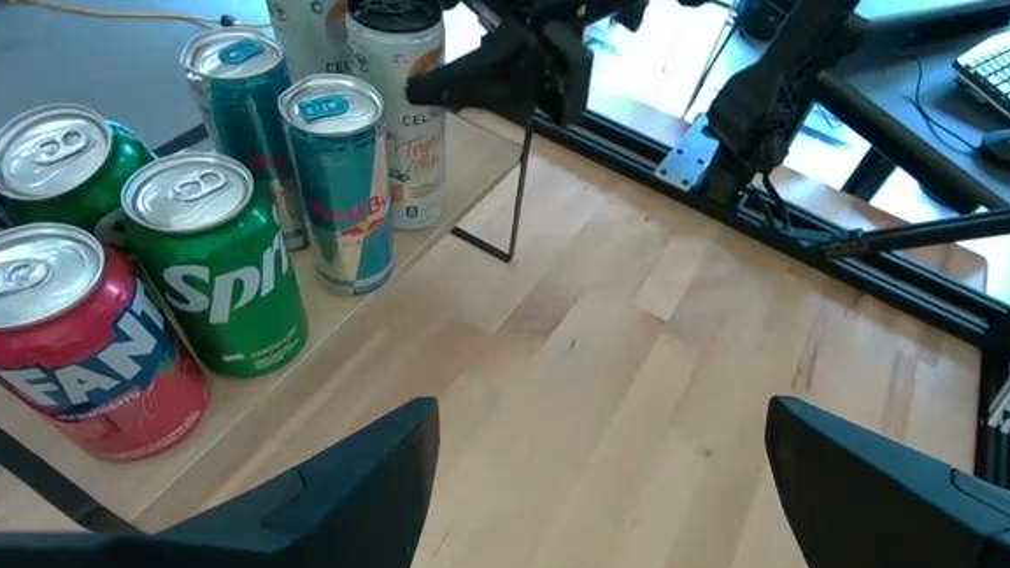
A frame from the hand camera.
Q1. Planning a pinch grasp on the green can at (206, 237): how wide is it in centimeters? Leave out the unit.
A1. 6.2

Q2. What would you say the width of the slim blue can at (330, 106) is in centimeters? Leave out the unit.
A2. 4.8

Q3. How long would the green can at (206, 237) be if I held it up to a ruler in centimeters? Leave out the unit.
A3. 12.7

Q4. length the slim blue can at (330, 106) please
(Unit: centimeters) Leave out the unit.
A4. 13.7

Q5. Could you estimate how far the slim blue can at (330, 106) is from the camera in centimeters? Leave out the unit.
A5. 29.5

